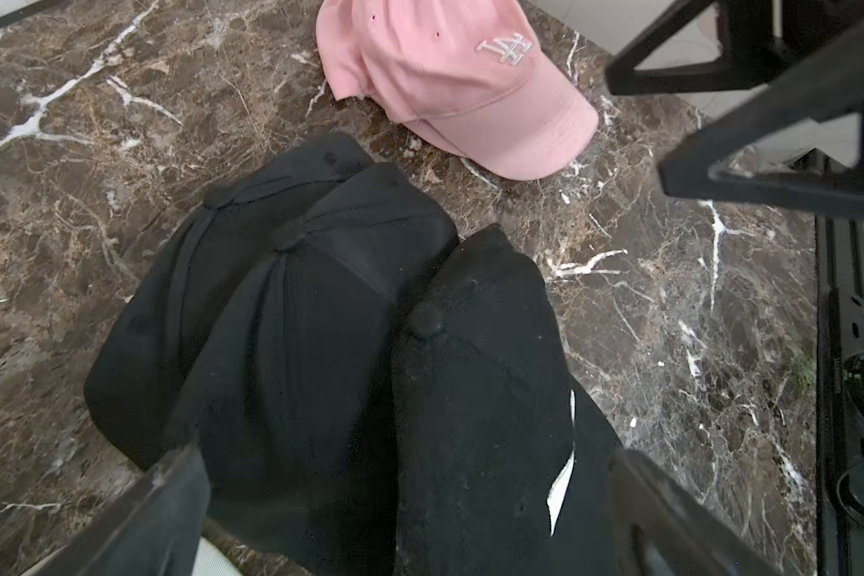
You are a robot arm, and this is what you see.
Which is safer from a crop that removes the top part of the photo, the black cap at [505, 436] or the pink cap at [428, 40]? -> the black cap
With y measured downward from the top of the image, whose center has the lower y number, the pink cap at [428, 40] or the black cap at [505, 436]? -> the pink cap
